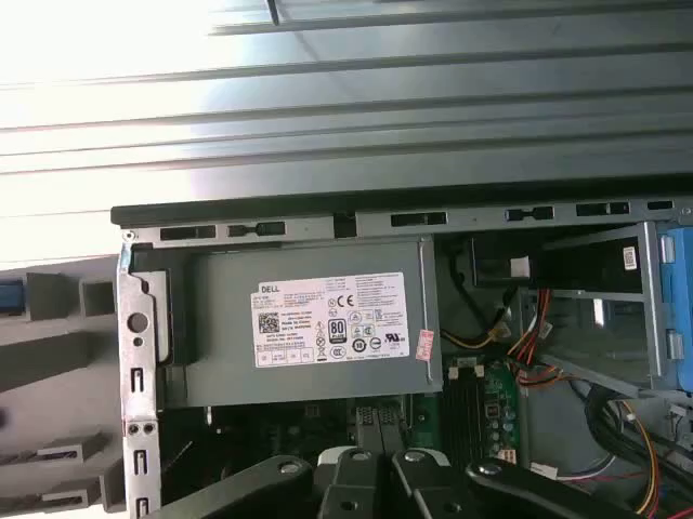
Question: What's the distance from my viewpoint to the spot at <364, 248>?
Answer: 21.6 cm

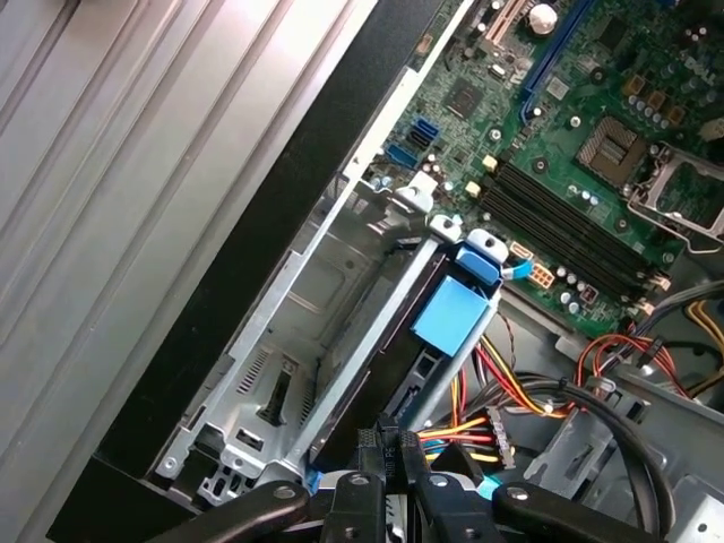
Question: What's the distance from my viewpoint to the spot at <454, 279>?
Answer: 17.4 cm

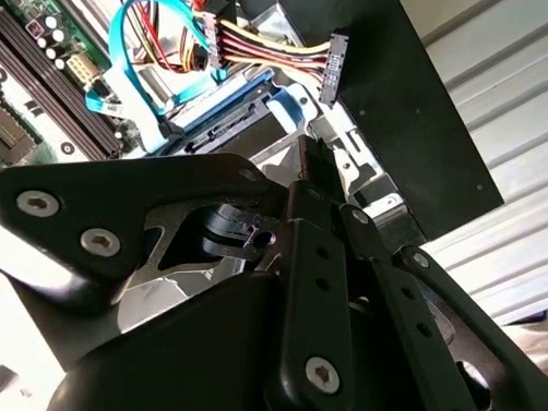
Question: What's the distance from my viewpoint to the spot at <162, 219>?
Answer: 9.8 cm

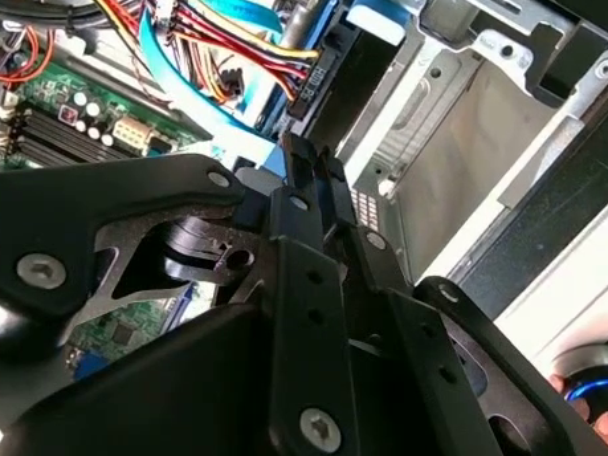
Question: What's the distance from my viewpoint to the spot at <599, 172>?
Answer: 14.8 cm

